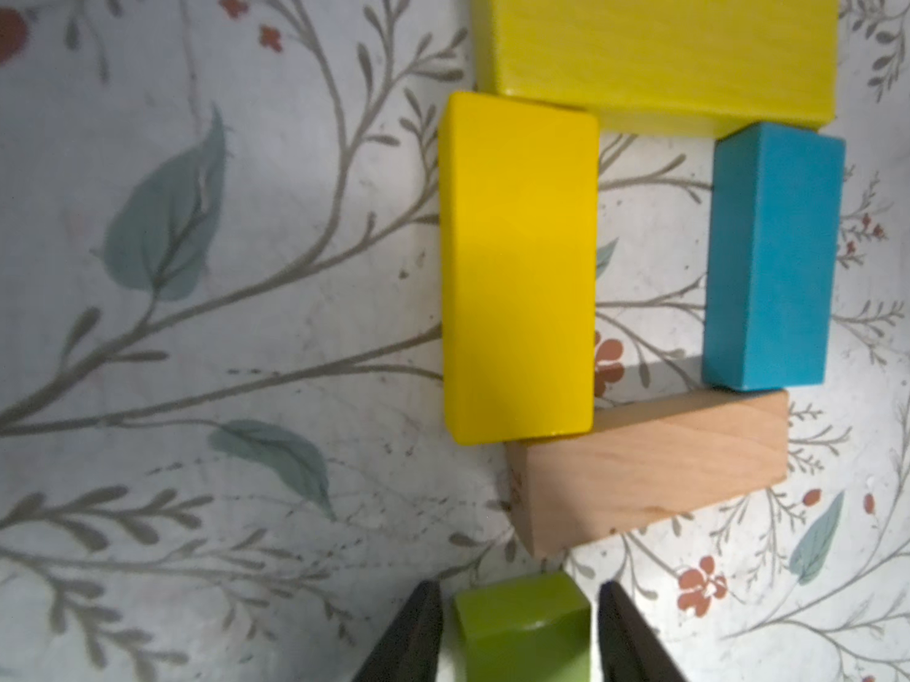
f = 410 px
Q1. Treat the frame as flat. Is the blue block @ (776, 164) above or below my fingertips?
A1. above

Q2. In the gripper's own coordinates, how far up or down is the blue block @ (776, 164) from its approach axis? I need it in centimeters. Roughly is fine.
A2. up by 8

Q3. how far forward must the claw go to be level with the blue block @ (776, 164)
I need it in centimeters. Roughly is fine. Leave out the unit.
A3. 5

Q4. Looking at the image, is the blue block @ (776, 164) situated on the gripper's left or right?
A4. right

